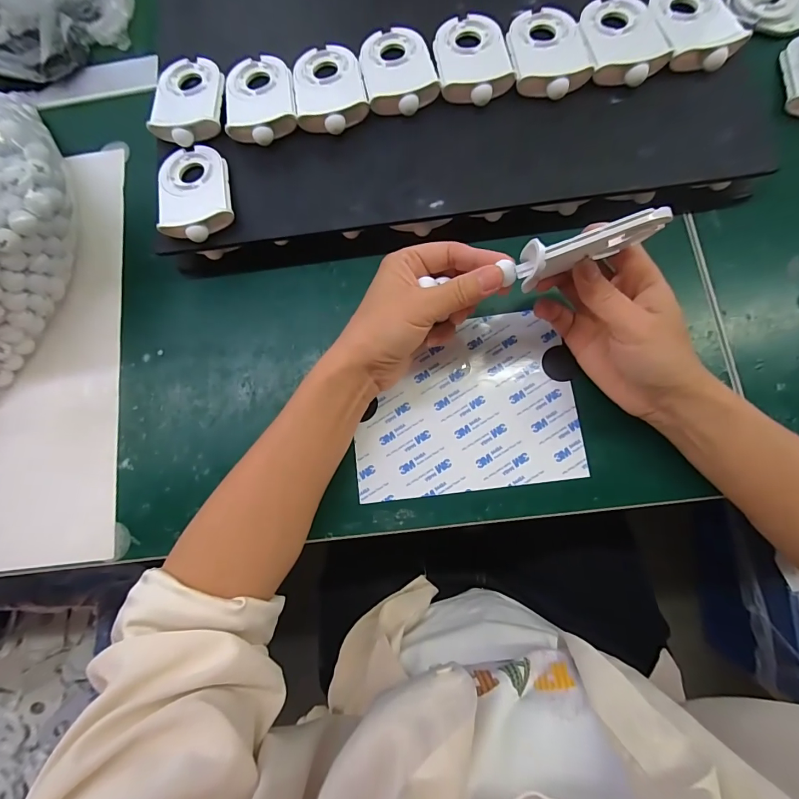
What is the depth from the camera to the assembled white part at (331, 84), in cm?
33.0
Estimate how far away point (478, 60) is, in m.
0.320
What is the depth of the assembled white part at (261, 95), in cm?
33.3
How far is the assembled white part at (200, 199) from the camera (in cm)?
32.3
